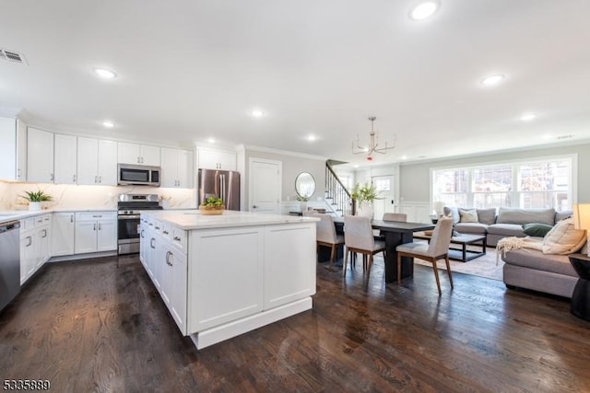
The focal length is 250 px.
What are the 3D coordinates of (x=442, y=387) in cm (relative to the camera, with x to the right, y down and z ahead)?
(86, 111, 147)

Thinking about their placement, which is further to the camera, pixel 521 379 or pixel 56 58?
pixel 56 58

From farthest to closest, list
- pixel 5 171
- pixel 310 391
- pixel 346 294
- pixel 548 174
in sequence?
pixel 548 174
pixel 5 171
pixel 346 294
pixel 310 391

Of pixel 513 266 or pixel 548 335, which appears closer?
pixel 548 335

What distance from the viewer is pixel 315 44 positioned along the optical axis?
82.7 inches

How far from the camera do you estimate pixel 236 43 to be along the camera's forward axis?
2.09 metres

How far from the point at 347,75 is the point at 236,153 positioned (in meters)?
4.02

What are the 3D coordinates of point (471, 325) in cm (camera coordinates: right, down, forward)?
(153, 112, 220)

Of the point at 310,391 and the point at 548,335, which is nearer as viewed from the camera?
the point at 310,391

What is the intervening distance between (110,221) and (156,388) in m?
4.18

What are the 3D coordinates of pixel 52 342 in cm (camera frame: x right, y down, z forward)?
(-183, 110, 191)

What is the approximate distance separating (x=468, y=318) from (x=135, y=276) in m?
3.98

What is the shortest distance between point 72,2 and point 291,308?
2.85m

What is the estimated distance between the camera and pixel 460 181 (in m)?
7.52

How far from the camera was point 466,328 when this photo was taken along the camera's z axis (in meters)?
2.16

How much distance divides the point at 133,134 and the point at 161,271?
364cm

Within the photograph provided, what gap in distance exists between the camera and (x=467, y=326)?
7.17ft

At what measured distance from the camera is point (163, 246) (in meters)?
2.43

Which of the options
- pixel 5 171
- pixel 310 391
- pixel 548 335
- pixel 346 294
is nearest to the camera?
pixel 310 391

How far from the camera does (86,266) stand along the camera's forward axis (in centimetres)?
404

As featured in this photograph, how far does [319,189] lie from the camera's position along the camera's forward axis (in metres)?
7.30

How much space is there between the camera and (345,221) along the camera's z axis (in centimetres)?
352

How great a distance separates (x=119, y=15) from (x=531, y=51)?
10.7 ft
